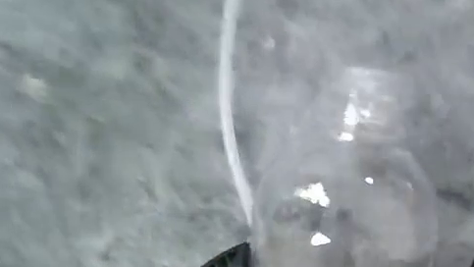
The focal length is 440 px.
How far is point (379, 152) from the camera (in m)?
0.117
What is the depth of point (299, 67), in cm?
11.9
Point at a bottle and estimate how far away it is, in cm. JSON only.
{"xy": [343, 242], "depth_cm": 12.1}
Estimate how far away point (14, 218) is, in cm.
13.2
